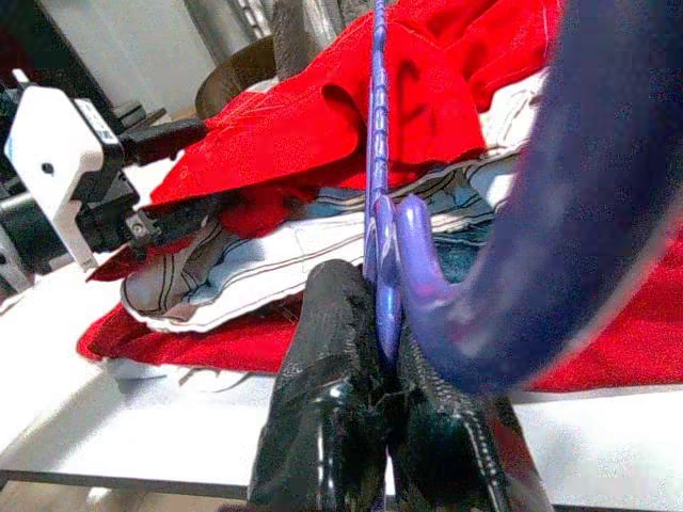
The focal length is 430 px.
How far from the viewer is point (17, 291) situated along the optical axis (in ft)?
0.74

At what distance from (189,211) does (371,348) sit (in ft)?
0.74

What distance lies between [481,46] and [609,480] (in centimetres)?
23.7

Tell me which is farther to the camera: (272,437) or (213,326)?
(213,326)

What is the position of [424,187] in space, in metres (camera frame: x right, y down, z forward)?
(0.053, -0.040, 0.266)

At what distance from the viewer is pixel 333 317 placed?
0.07 meters

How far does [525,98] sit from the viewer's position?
22.3cm

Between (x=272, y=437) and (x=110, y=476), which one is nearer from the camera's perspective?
(x=272, y=437)

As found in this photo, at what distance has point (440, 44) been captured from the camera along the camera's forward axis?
0.922 ft

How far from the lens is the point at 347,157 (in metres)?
0.25

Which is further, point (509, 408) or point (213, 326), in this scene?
point (213, 326)

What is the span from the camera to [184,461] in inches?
9.89

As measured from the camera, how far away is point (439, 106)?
0.22 meters

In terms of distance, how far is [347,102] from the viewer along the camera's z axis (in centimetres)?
24.2

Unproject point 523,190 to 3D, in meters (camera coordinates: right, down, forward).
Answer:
(0.020, -0.006, 0.045)

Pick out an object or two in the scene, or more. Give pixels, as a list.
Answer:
- wire (376, 160)

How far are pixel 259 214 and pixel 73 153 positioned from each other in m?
0.12
